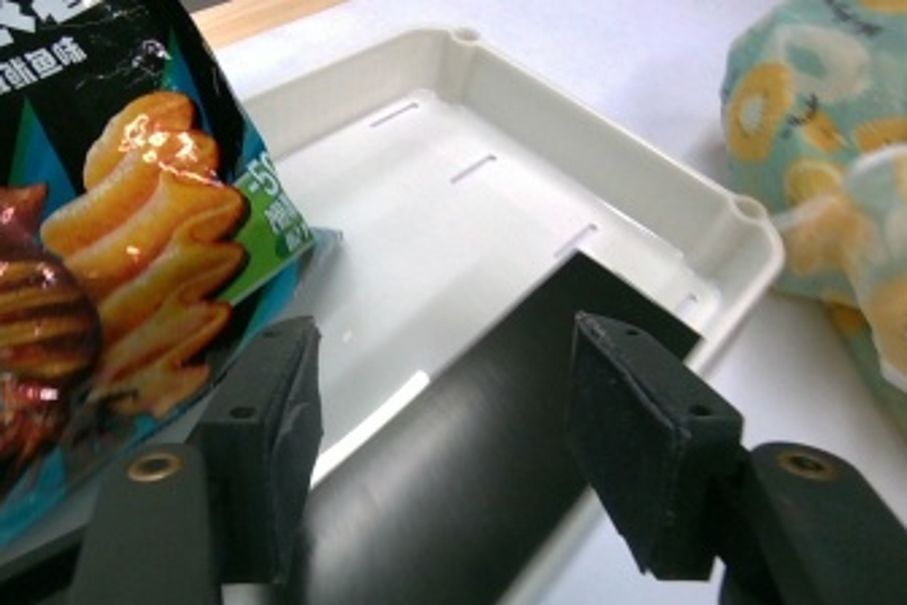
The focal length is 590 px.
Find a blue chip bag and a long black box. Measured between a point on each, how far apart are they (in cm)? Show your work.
Blue chip bag: at (47, 228), depth ≈ 13.4 cm
Long black box: at (465, 460), depth ≈ 14.5 cm
Offset across the image ≈ 11.3 cm
Depth offset = 14.5 - 13.4 = 1.1 cm
Total distance = √(offset across the image² + depth offset²) = √(11.3² + 1.1²) = 11.4 cm
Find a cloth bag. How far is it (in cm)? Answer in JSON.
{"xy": [870, 176], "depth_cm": 20.1}
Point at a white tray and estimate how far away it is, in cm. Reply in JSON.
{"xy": [452, 176], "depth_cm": 29.1}
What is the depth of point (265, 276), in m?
0.19
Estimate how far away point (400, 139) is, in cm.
30.3
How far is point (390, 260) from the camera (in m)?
0.25
